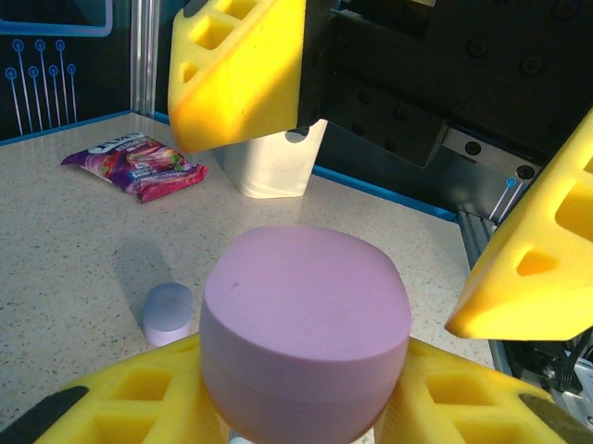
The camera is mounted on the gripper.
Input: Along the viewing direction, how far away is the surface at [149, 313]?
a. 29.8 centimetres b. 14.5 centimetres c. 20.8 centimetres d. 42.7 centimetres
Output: a
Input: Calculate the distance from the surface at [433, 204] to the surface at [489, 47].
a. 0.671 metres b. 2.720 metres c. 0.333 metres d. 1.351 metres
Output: a
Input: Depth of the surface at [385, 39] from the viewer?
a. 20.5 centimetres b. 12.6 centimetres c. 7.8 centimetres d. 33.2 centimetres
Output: b
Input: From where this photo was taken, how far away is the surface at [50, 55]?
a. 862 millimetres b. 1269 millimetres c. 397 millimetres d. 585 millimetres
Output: d
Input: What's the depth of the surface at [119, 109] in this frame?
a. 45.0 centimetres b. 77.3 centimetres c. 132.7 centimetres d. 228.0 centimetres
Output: b
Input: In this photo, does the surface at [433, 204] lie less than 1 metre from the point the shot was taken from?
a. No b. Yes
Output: b
